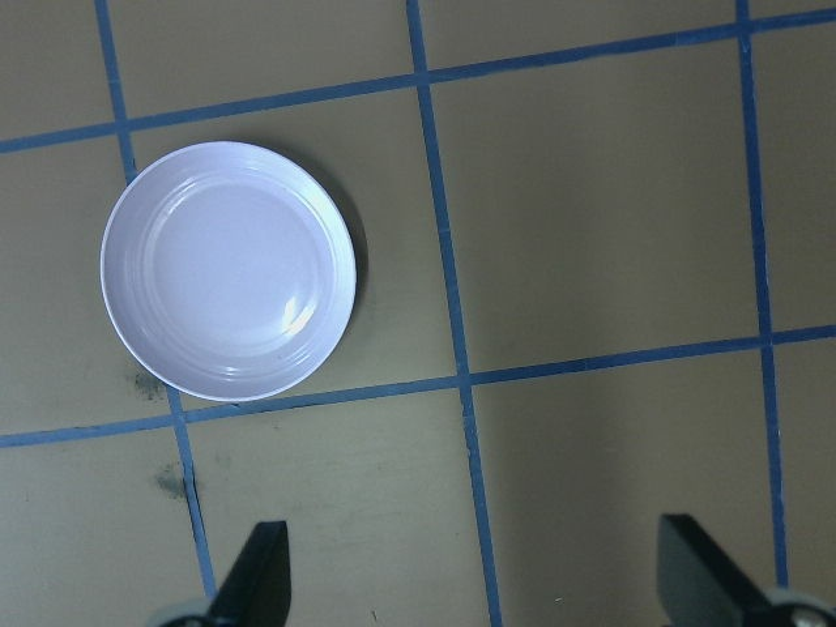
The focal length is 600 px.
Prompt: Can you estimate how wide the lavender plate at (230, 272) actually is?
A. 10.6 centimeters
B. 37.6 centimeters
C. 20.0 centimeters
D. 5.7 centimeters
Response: C

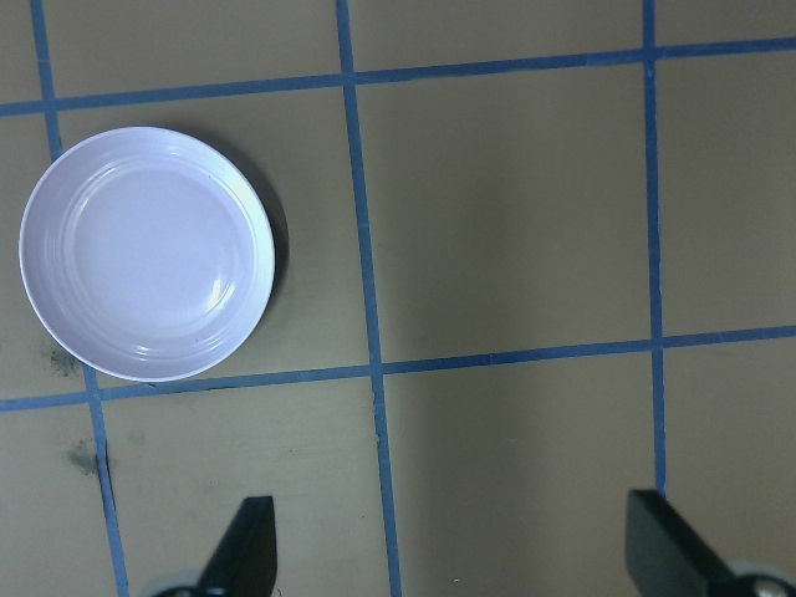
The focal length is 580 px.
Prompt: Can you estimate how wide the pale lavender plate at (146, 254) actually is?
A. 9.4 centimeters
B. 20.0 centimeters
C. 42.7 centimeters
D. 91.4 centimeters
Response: B

